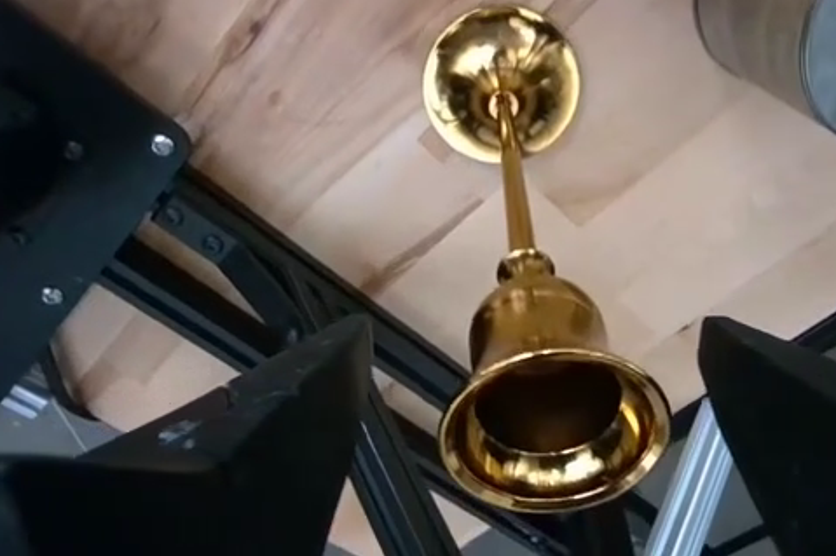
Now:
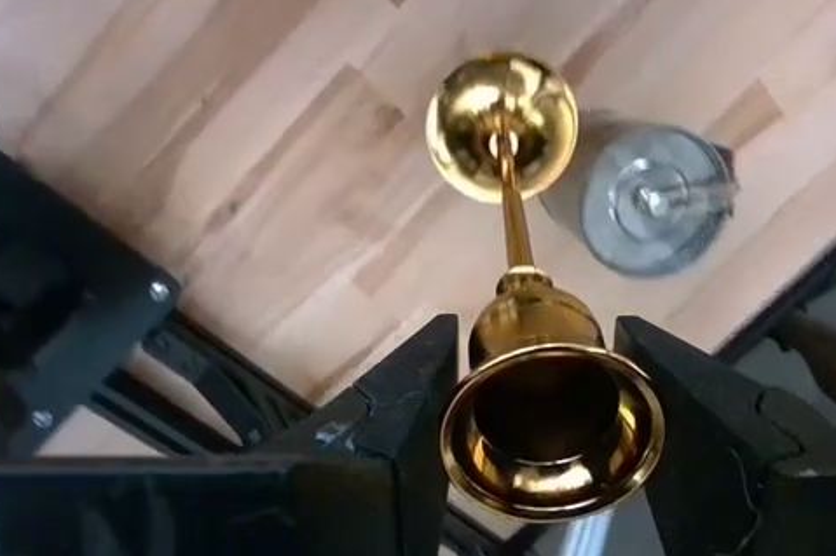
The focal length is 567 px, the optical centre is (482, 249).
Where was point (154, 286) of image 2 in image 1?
[157, 140]
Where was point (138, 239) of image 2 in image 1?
[135, 74]
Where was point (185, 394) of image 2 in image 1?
[212, 276]
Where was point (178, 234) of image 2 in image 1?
[186, 66]
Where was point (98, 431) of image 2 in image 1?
[125, 309]
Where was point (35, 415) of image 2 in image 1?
[42, 292]
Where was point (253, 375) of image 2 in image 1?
[295, 257]
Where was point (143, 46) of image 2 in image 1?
out of view
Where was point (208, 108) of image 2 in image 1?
out of view
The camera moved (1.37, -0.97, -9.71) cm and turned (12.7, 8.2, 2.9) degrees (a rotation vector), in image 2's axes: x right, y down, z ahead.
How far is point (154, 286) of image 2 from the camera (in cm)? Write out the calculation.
In image 1: (157, 140)
Lens distortion: small
With the camera's turn undone = (157, 140) rotated by (-12.7, -8.2, -2.9) degrees = (43, 283)
Shift in x = 43 - 154 = -111 px
Pixels from centre = 43 - 482 = -439 px
Depth = (focal length * move right - pixels from centre * move ahead) / shift = (567 * 1.37 - (-439) * (-9.71)) / (-111) = (776.79 - 4262.69) / (-111) = -3485.9 / (-111) = 31.4 cm
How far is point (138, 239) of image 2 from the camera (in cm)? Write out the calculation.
In image 1: (135, 74)
Lens distortion: small
With the camera's turn undone = (135, 74) rotated by (-12.7, -8.2, -2.9) degrees = (24, 215)
Shift in x = 24 - 138 = -114 px
Pixels from centre = 24 - 482 = -458 px
Depth = (focal length * move right - pixels from centre * move ahead) / shift = (567 * 1.37 - (-458) * (-9.71)) / (-114) = (776.79 - 4447.18) / (-114) = -3670.39 / (-114) = 32.2 cm
